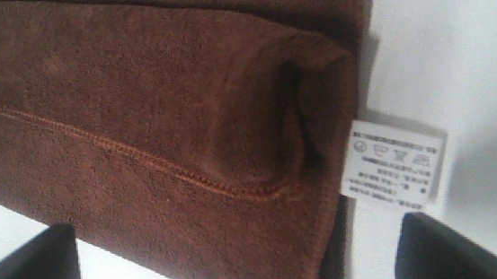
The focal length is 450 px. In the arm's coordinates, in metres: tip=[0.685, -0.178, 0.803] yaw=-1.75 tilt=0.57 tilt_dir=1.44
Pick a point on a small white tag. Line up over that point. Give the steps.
Small white tag: pixel (395, 164)
Where the gripper would land: (313, 170)
Error right in the picture ≈ 0.028 m
Error up in the picture ≈ 0.010 m
Picture right, in the arm's axes = (cos(yaw), sin(yaw)) = (cos(-1.75), sin(-1.75)) = (-0.178, -0.984)
Picture up, in the arm's axes = (-sin(yaw), cos(yaw)) = (0.984, -0.178)
Move = error right * picture right + error up * picture up = 0.028 * (-0.178, -0.984) + 0.010 * (0.984, -0.178) = (0.005, -0.029) m
Goal = tip + move = (0.685, -0.178) + (0.005, -0.029) = (0.690, -0.207) m
Length of the move = sqrt(0.005^2 + (-0.029)^2) = 0.029 m
Already lined up (within 0.02 m)? 0.029 >= 0.02, so no
